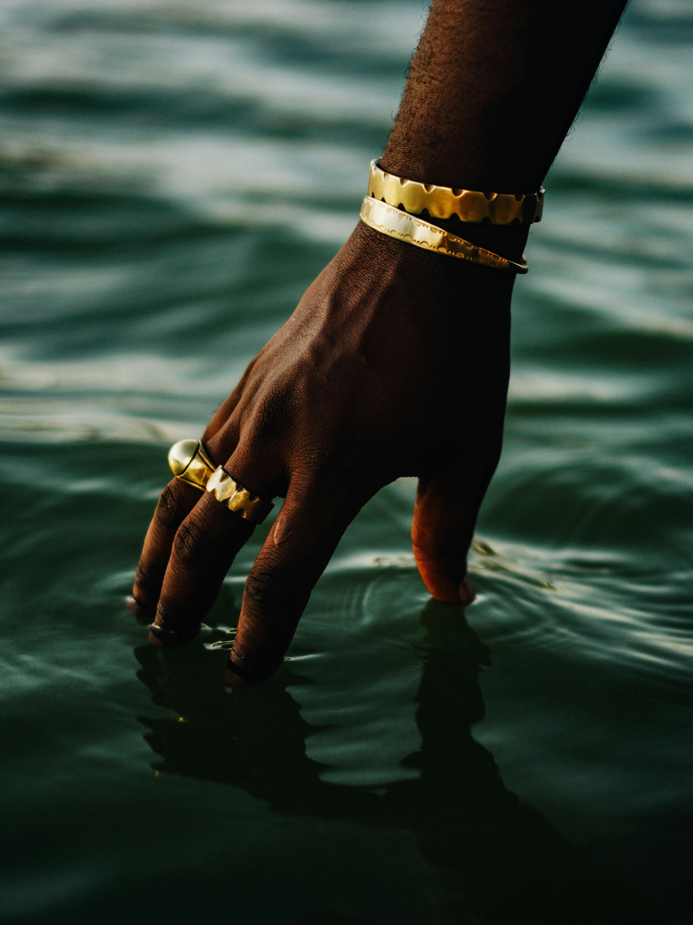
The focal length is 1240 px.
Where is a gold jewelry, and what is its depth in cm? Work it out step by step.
Pixel: (455, 201)
Edges: (368, 186), (540, 214)
Apparent span = sqrt((540 - 368)^2 + (214 - 186)^2) = 174 px
Actual span ≈ 6.4 cm
Distance from the camera = focal length * actual span / apparent span = 1240 * 6.4 / 174 = 45.6 cm
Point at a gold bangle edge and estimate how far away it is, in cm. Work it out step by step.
Pixel: (443, 235)
Edges: (361, 209), (526, 272)
Apparent span = sqrt((526 - 361)^2 + (272 - 209)^2) = 177 px
Actual span ≈ 6.6 cm
Distance from the camera = focal length * actual span / apparent span = 1240 * 6.6 / 177 = 46.2 cm
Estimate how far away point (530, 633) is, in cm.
56.8
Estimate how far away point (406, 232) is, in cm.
46.2
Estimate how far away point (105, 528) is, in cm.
63.2
